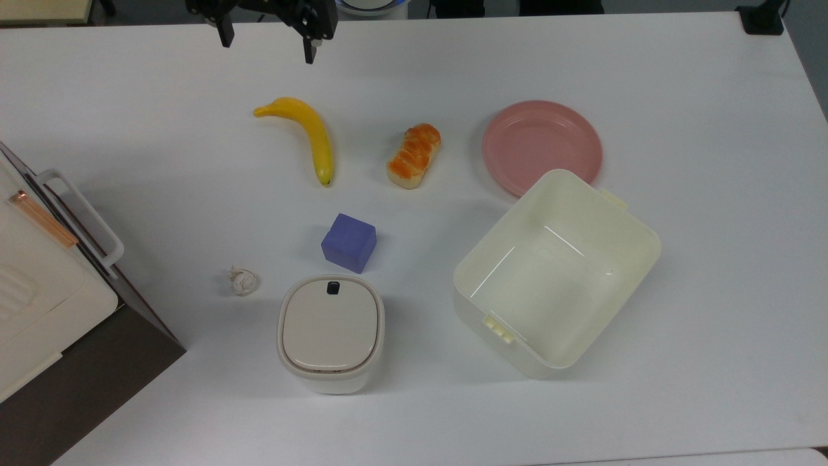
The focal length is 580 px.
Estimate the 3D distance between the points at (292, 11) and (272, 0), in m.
0.033
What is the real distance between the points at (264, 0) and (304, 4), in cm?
4.9
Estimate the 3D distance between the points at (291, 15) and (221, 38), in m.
0.101
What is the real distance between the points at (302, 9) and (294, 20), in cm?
2.1
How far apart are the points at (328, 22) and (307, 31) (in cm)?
2.7
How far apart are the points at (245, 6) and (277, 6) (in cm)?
4.0
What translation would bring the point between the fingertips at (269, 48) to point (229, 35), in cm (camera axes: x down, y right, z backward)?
-1.1, -4.1, 1.1
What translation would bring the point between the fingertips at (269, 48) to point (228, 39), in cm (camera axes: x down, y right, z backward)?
-0.6, -4.2, 1.1
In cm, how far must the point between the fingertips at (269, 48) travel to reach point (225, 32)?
4.8
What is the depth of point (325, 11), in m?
0.564
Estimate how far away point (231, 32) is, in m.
0.633
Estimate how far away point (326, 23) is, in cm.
57.5
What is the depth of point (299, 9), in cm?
58.2
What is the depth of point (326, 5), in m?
0.567
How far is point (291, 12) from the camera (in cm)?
58.4
